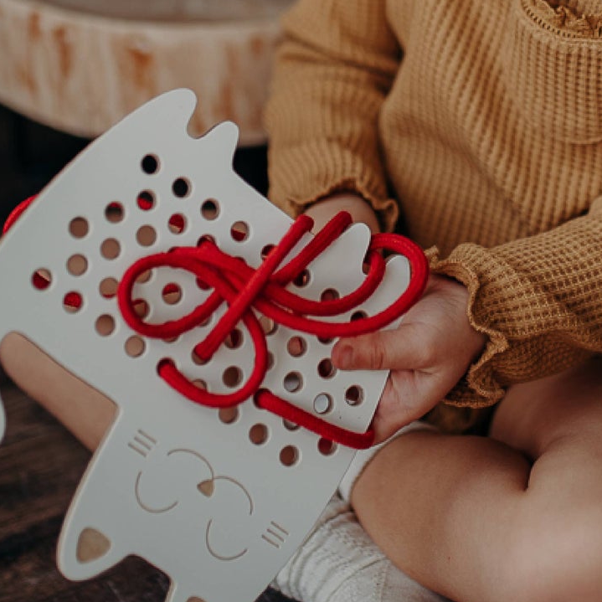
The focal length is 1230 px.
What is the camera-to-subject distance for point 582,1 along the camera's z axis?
2.46ft

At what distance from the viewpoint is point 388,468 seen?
0.84 metres

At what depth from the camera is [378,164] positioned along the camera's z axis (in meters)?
0.91

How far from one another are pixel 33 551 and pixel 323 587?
0.76 ft

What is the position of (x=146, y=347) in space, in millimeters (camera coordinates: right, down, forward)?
(-82, 24, 672)

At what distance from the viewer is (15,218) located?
26.1 inches

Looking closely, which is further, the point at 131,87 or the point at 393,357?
the point at 131,87

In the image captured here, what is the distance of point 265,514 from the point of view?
27.3 inches

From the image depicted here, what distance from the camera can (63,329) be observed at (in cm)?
66

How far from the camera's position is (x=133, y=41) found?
43.3 inches

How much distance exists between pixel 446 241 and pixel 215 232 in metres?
0.26

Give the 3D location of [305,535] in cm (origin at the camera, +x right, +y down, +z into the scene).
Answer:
(0, 13, 70)

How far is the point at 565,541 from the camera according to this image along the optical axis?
70cm

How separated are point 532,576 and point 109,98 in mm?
636

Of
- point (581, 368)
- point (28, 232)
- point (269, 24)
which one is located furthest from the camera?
point (269, 24)

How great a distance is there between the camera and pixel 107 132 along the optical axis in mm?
633

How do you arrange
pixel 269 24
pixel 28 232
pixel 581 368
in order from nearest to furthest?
1. pixel 28 232
2. pixel 581 368
3. pixel 269 24

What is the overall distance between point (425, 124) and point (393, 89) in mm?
47

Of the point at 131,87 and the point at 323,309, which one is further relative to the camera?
the point at 131,87

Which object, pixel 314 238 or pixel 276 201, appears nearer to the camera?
pixel 314 238

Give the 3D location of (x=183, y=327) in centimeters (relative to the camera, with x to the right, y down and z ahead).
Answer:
(-6, 1, 66)

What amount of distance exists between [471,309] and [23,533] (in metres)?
0.42

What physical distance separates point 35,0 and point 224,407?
606 millimetres
